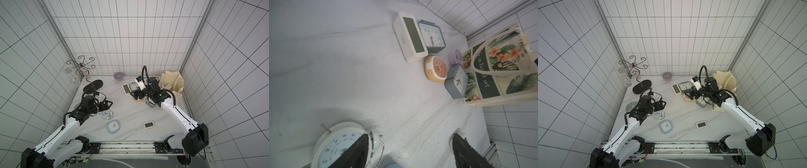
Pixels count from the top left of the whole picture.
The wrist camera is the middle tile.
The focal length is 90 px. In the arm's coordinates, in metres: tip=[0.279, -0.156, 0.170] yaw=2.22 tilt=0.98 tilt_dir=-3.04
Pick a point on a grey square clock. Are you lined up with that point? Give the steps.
Grey square clock: pixel (456, 81)
Spot straight below the gripper: (366, 127)
Error right in the picture ≈ 0.342 m
Error up in the picture ≈ 0.159 m
Picture right, in the arm's axes = (cos(yaw), sin(yaw)) = (cos(2.22), sin(2.22)) = (-0.605, 0.797)
Picture up, in the arm's axes = (-sin(yaw), cos(yaw)) = (-0.797, -0.605)
Move = error right · picture right + error up · picture up = 0.342 · (-0.605, 0.797) + 0.159 · (-0.797, -0.605) = (-0.334, 0.176) m
Target = tip + move = (0.279, -0.156) + (-0.334, 0.176) = (-0.055, 0.020) m
Distance to move = √((-0.334)² + 0.176²) = 0.378 m
Lined up (within 0.02 m)? 0.378 ≥ 0.02, so no
